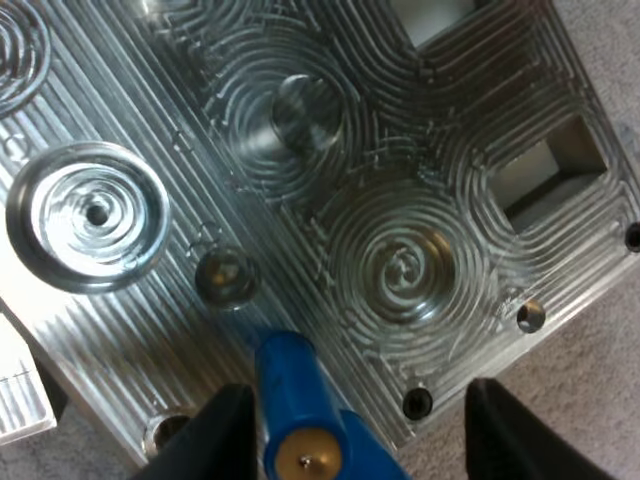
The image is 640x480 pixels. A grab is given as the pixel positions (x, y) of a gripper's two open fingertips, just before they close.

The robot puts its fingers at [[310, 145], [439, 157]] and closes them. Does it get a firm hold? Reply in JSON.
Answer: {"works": false, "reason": "finger_hits_object"}

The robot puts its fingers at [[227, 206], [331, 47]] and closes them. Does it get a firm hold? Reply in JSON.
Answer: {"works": true}

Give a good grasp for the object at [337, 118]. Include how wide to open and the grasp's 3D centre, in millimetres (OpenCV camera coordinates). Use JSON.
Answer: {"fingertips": [[205, 122], [348, 128]], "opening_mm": 37, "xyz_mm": [-13, -32, 158]}

